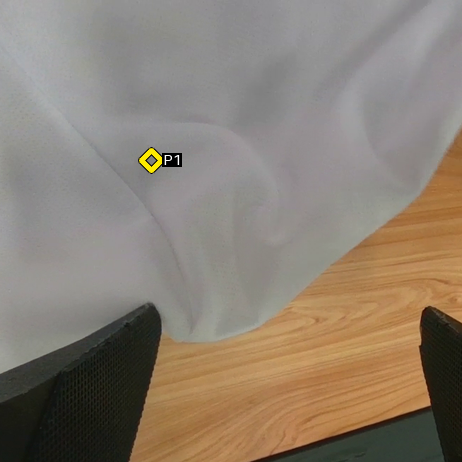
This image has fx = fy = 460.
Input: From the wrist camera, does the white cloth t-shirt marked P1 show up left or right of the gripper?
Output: Left.
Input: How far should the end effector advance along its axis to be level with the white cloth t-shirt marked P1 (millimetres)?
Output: 62 millimetres.
